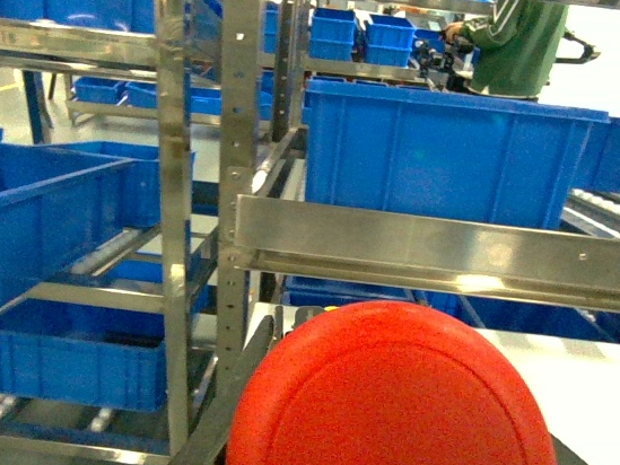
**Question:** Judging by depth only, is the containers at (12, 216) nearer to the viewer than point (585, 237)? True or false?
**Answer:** false

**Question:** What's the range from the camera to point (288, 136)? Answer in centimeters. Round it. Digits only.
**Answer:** 123

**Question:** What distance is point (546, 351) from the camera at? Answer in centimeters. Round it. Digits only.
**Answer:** 66

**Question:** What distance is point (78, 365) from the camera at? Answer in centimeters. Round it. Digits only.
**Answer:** 102

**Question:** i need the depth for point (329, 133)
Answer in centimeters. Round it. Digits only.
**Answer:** 55

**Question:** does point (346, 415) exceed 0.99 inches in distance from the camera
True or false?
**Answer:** true

